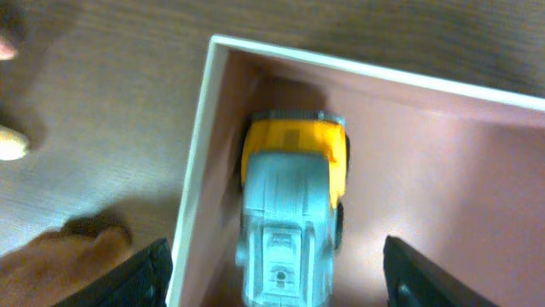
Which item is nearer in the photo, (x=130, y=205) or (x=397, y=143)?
(x=397, y=143)

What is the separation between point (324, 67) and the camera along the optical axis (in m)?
0.107

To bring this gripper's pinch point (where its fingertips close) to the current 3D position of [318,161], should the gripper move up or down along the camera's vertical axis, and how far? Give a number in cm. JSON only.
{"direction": "up", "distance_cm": 3.1}

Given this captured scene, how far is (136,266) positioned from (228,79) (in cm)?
8.2

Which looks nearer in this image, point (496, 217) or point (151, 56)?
point (496, 217)

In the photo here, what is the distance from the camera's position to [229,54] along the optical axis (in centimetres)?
11.6

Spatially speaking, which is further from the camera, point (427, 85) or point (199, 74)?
point (199, 74)

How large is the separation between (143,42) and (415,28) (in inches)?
7.37

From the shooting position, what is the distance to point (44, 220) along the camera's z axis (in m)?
0.241

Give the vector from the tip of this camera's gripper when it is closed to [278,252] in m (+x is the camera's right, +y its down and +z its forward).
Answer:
(0.004, 0.013, 0.036)

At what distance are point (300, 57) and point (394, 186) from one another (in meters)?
0.123

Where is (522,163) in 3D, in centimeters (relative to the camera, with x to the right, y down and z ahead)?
(15.5, 0.7, 16.8)

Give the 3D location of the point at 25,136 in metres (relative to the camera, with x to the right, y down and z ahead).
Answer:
(-0.208, -0.014, 0.233)

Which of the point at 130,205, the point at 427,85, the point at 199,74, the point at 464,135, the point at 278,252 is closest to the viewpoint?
the point at 427,85

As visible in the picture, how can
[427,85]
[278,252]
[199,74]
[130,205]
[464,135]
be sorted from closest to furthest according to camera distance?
[427,85] → [278,252] → [464,135] → [199,74] → [130,205]

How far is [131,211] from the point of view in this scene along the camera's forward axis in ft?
0.736

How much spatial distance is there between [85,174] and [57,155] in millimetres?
30

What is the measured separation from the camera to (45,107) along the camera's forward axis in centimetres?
22.6

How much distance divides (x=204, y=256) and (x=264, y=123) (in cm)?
7.9

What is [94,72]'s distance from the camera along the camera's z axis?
0.214 meters

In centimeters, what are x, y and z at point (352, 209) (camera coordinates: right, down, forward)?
(5.7, 3.9, 19.0)

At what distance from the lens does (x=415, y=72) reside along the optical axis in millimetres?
173

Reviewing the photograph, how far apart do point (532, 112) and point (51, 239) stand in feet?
0.993

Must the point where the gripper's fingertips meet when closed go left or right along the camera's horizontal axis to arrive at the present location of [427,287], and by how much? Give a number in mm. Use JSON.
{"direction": "right", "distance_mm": 39}

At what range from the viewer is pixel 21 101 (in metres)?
0.229

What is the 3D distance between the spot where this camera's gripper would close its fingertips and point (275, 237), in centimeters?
3.5

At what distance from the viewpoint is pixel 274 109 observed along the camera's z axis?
0.624 ft
